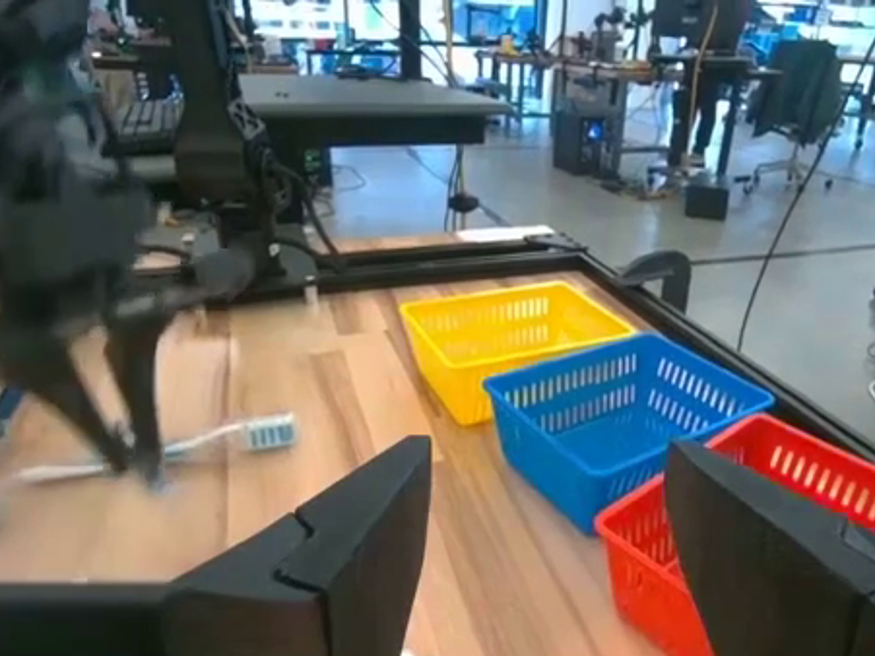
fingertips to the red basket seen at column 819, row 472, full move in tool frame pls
Right by 16.4 cm, down by 12.7 cm, forward by 20.6 cm.

